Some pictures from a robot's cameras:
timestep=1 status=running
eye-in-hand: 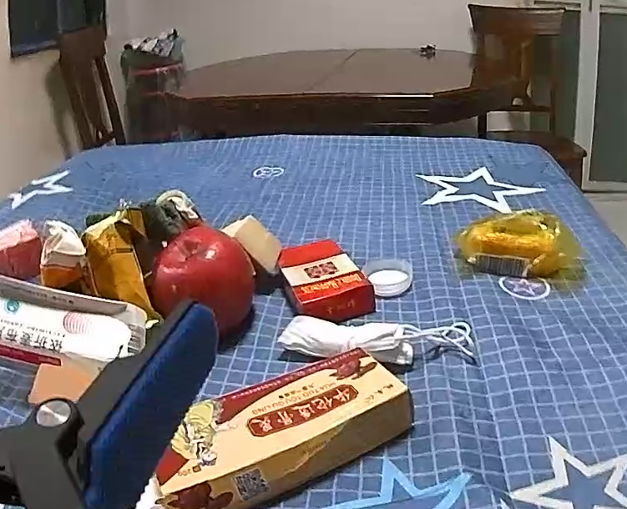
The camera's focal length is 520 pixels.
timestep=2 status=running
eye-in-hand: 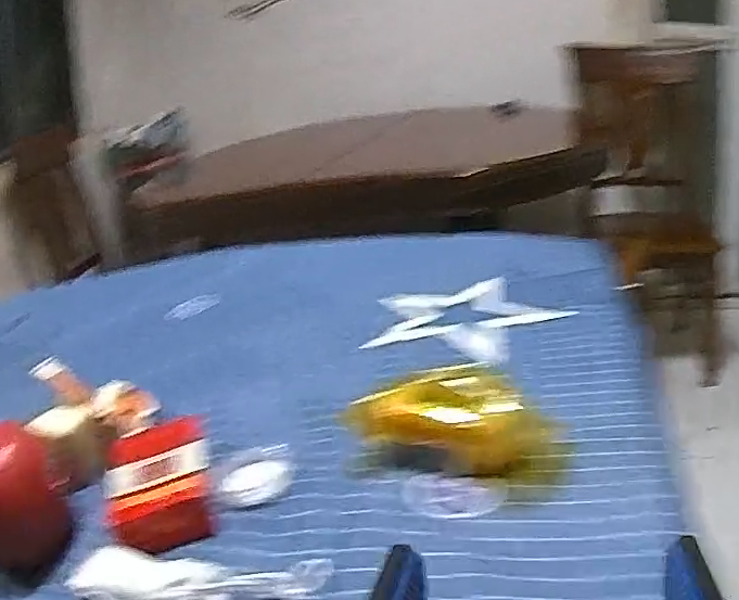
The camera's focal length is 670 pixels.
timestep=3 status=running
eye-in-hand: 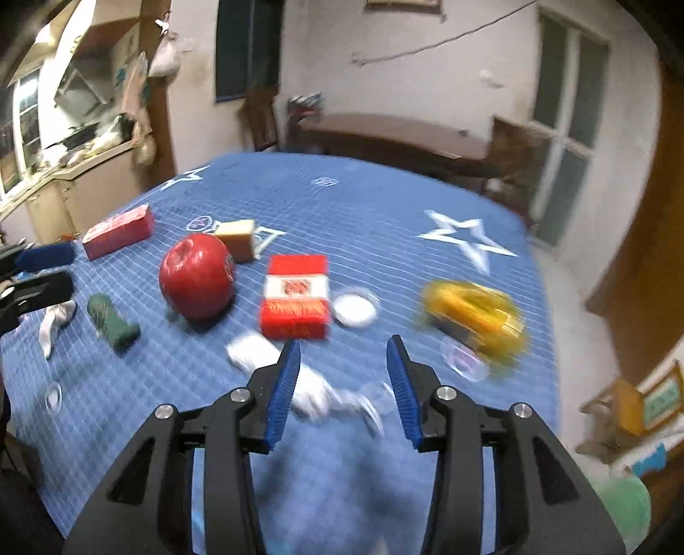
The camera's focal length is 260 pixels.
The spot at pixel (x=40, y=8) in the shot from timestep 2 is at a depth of two thousand forty-six millimetres.
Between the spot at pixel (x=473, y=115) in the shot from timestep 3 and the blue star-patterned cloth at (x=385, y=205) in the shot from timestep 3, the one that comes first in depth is the blue star-patterned cloth at (x=385, y=205) in the shot from timestep 3.
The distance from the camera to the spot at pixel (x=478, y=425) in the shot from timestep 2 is three hundred fourteen millimetres.
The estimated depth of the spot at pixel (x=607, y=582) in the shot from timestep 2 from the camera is two hundred thirty-seven millimetres.
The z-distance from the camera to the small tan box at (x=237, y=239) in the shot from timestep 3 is two hundred fifty-eight millimetres.
